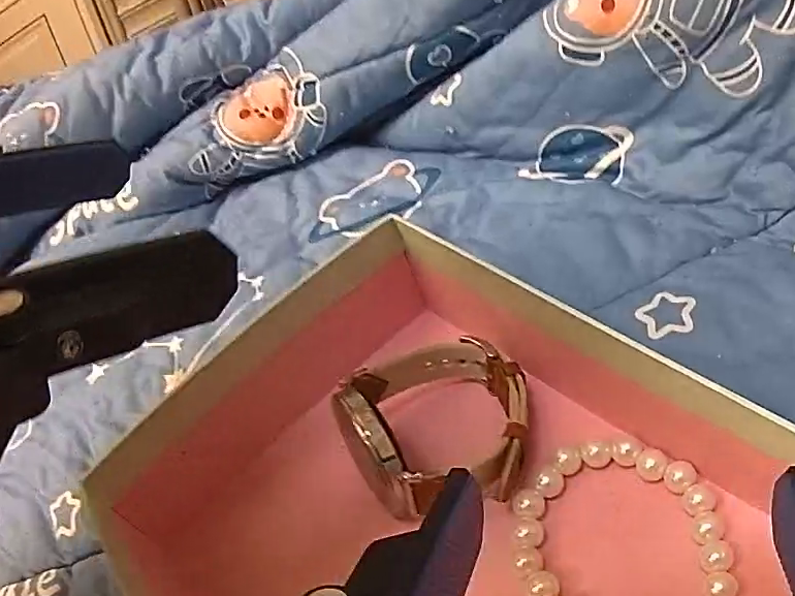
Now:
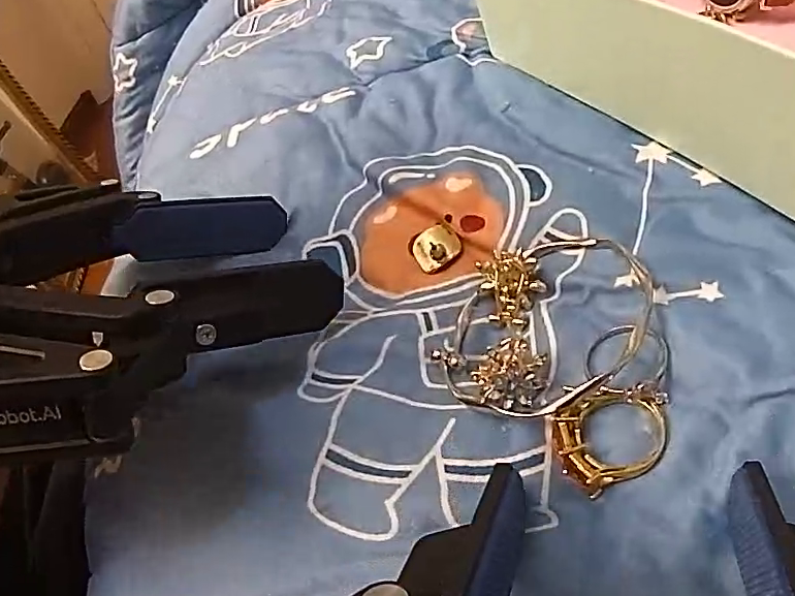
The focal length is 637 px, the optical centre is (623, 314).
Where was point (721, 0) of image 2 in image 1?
[374, 490]
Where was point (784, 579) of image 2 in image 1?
on the gripper
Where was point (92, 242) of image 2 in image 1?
moved
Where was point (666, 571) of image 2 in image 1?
out of view
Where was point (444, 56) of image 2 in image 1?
hidden
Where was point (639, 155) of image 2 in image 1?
out of view
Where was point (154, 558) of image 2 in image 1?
out of view
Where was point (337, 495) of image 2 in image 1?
out of view
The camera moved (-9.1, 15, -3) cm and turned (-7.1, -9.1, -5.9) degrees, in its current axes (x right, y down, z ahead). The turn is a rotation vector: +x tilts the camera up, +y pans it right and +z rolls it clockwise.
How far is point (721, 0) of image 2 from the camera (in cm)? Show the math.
In image 1: (374, 490)
Lens distortion: too large to triangulate
Depth by eye ≈ 23.0 cm
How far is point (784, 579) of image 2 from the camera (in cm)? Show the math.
In image 1: it moves with the camera, so can't triangulate
Depth by eye ≈ 8.4 cm
